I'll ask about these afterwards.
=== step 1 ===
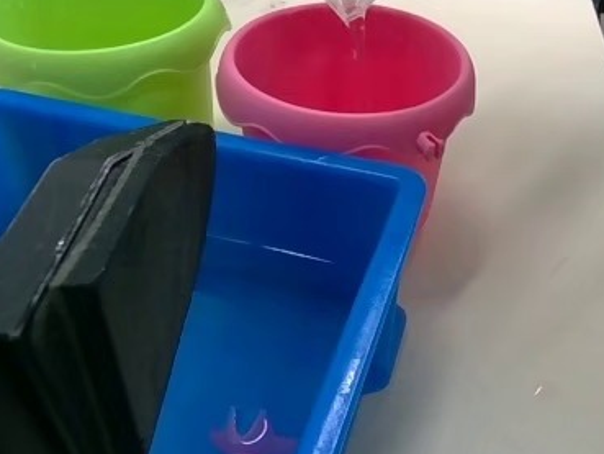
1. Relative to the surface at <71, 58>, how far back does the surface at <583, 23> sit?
23.8 centimeters
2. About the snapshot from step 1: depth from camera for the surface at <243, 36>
28.3 centimeters
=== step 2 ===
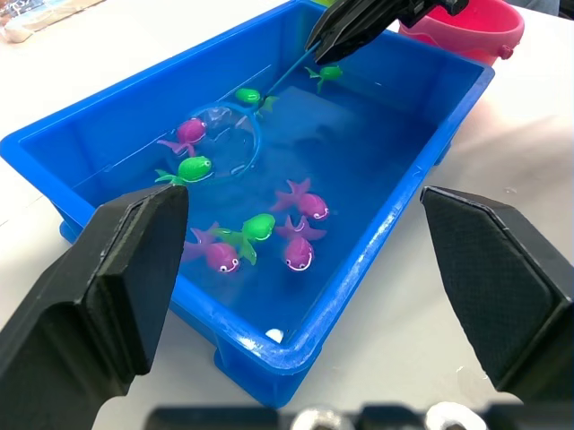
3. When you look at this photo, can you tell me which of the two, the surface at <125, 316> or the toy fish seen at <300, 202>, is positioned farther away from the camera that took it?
the toy fish seen at <300, 202>
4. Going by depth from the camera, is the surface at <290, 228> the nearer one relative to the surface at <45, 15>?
yes
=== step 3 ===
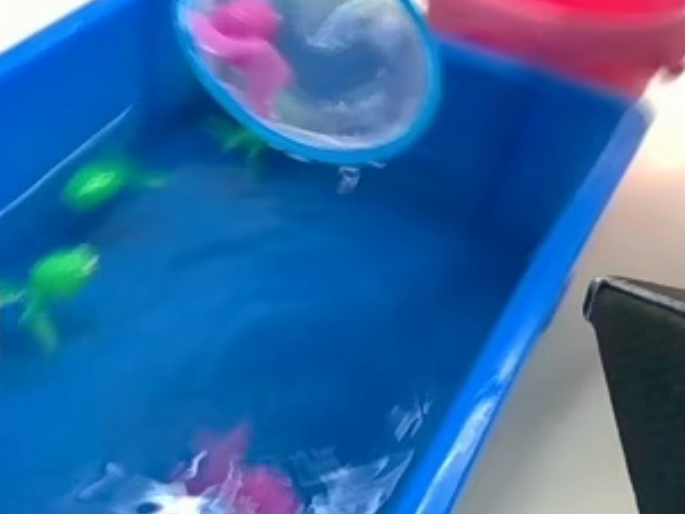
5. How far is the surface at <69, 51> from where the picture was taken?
29.0 centimeters
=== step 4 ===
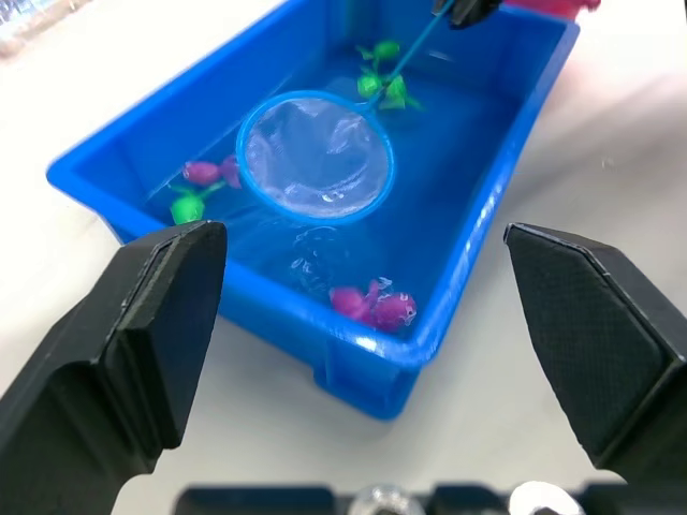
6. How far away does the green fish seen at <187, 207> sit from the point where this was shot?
23.5 centimeters
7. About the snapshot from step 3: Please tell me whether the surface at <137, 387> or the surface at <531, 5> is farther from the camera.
the surface at <531, 5>
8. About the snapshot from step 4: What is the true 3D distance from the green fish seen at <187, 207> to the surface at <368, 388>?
13.9 centimeters
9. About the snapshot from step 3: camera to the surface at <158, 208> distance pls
32.9 centimeters
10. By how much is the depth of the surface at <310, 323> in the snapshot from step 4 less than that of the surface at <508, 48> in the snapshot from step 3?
18.6 centimeters
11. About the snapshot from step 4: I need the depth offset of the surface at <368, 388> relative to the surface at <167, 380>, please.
12.2 centimeters
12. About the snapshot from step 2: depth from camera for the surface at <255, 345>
13.3 centimeters
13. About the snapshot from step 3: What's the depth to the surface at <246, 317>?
29.0 centimeters
